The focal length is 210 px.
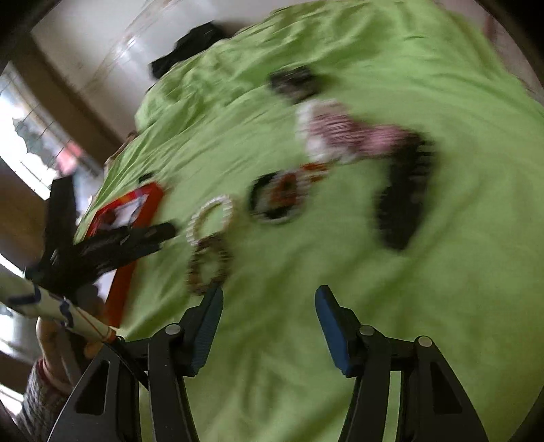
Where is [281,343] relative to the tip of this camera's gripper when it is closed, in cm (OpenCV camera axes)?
(0.8, 4.1, 0.4)

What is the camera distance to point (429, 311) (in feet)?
0.33

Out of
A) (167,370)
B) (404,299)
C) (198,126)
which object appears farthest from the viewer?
(198,126)

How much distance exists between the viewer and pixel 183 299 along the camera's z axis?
194mm

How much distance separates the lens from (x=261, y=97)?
1.203ft

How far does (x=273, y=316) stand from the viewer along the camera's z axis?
5.90 inches

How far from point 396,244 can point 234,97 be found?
1.619ft

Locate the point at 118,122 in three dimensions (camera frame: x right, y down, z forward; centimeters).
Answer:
(-92.7, -69.0, 90.3)

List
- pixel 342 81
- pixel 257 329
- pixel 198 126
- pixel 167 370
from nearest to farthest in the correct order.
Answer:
pixel 167 370, pixel 257 329, pixel 342 81, pixel 198 126

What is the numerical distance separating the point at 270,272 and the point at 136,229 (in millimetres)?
125

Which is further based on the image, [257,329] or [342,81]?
[342,81]

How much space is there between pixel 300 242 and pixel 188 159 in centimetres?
30.0

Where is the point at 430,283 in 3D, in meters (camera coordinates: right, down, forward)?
(0.112, 0.034, 0.109)

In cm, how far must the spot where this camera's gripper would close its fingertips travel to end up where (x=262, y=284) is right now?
4.2

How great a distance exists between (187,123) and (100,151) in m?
0.91

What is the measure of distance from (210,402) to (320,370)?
9.3cm

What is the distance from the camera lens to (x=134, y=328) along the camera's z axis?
0.19 m

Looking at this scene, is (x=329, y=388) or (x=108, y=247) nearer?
(x=329, y=388)

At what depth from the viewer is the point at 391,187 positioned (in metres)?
0.14

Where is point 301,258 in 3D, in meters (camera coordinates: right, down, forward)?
(0.027, 0.020, 0.167)

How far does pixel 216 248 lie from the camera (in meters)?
0.21

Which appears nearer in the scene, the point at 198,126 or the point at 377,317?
the point at 377,317

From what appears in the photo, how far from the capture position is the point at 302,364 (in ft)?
0.38

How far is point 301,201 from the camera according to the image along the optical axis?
200 mm

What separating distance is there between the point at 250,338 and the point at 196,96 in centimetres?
59.1

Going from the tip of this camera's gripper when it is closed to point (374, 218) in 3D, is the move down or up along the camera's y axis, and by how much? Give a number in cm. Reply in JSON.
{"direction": "up", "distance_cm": 5.0}

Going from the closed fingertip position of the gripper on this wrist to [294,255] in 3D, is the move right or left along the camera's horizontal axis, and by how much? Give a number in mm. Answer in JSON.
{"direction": "right", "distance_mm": 21}
